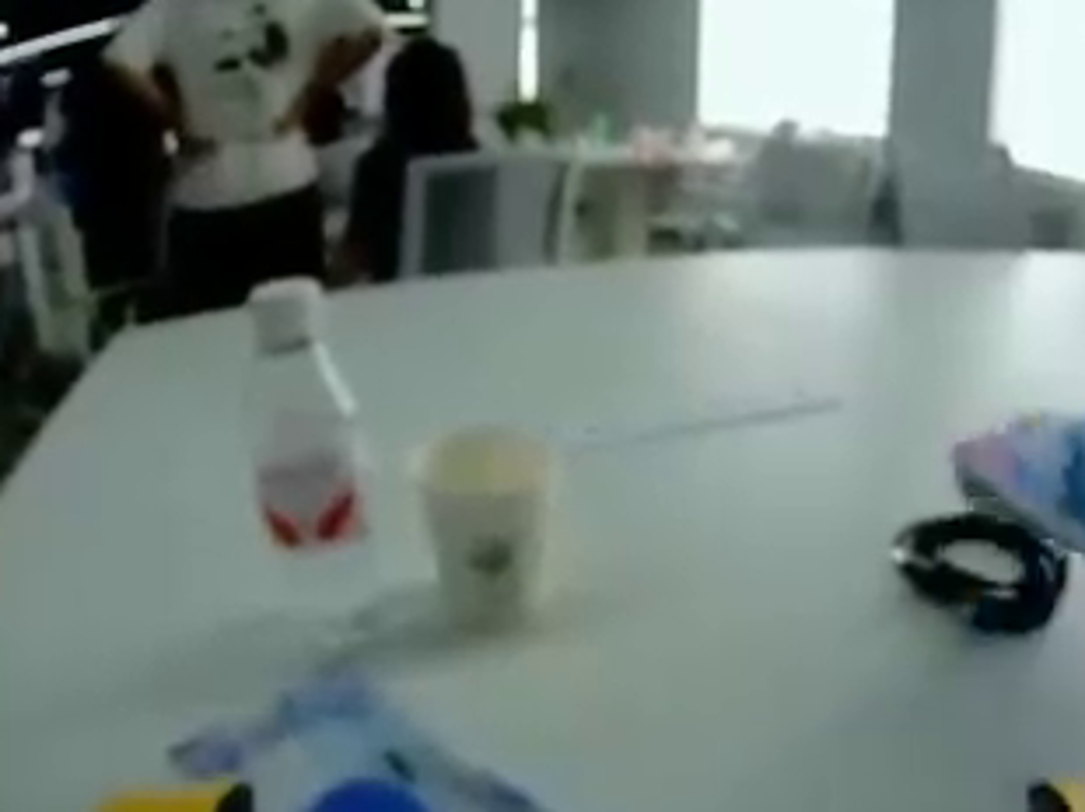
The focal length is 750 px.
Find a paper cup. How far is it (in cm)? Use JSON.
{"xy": [488, 519], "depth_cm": 32.8}
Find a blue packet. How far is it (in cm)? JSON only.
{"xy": [1058, 488], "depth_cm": 26.6}
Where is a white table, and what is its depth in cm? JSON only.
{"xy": [782, 708], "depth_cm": 31.4}
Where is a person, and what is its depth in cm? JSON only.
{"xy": [250, 82], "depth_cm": 137.2}
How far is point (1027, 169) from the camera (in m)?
2.335
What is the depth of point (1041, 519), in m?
0.271
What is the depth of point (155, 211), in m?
2.034
